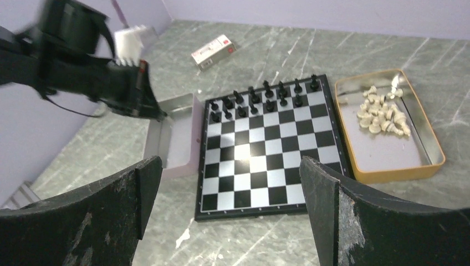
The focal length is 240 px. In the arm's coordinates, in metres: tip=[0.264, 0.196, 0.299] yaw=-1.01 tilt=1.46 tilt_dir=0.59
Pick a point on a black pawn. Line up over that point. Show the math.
Black pawn: pixel (268, 93)
Spot straight below the gripper: (291, 241)
Gap right in the picture: about -0.013 m
Gap up in the picture: about 0.294 m
Picture right, in the arm's axes = (cos(yaw), sin(yaw)) = (cos(-1.01), sin(-1.01)) = (0.532, -0.847)
Picture up, in the arm's axes = (-sin(yaw), cos(yaw)) = (0.847, 0.532)
Move = gap right * picture right + gap up * picture up = -0.013 * (0.532, -0.847) + 0.294 * (0.847, 0.532) = (0.242, 0.167) m
Target = tip + move = (0.264, 0.196) + (0.242, 0.167) = (0.506, 0.363) m
Distance to move = sqrt(0.242^2 + 0.167^2) = 0.294 m
Lined up before the move (within 0.02 m)? 0.294 >= 0.02, so no
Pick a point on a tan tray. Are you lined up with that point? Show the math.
Tan tray: pixel (391, 157)
Spot straight below the gripper: (291, 241)
Gap right in the picture: about 0.180 m
Gap up in the picture: about 0.119 m
Picture right, in the arm's axes = (cos(yaw), sin(yaw)) = (cos(-1.01), sin(-1.01)) = (0.532, -0.847)
Picture up, in the arm's axes = (-sin(yaw), cos(yaw)) = (0.847, 0.532)
Move = gap right * picture right + gap up * picture up = 0.180 * (0.532, -0.847) + 0.119 * (0.847, 0.532) = (0.197, -0.089) m
Target = tip + move = (0.264, 0.196) + (0.197, -0.089) = (0.461, 0.107) m
Distance to move = sqrt(0.197^2 + (-0.089)^2) = 0.216 m
Lined up (within 0.02 m)? 0.216 >= 0.02, so no
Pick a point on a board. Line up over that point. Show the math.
Board: pixel (255, 145)
Spot straight below the gripper: (291, 241)
Gap right in the picture: about -0.049 m
Gap up in the picture: about 0.175 m
Picture right, in the arm's axes = (cos(yaw), sin(yaw)) = (cos(-1.01), sin(-1.01)) = (0.532, -0.847)
Picture up, in the arm's axes = (-sin(yaw), cos(yaw)) = (0.847, 0.532)
Move = gap right * picture right + gap up * picture up = -0.049 * (0.532, -0.847) + 0.175 * (0.847, 0.532) = (0.122, 0.135) m
Target = tip + move = (0.264, 0.196) + (0.122, 0.135) = (0.386, 0.331) m
Distance to move = sqrt(0.122^2 + 0.135^2) = 0.182 m
Lined up before the move (within 0.02 m)? 0.182 >= 0.02, so no
